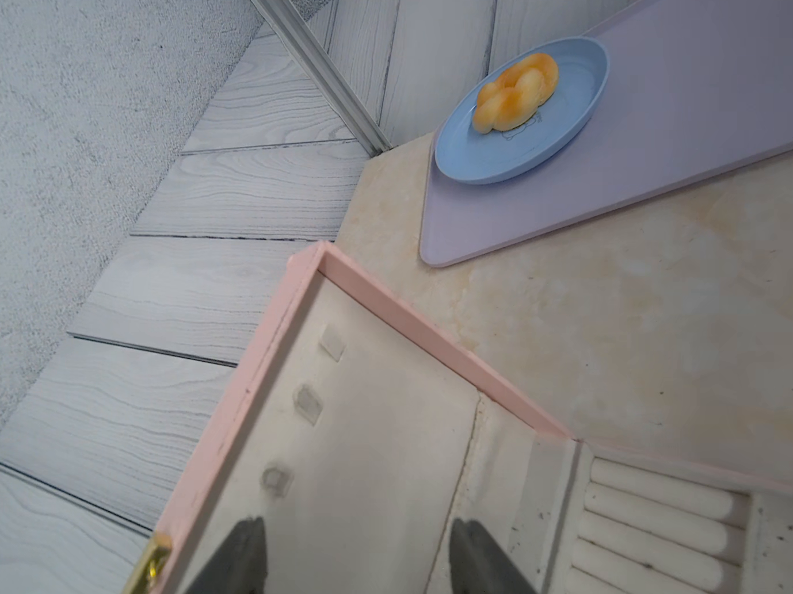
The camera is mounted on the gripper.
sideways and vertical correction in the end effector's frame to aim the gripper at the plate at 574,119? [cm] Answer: 23 to the right, then 7 up
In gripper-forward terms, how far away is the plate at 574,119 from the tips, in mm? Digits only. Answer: 368
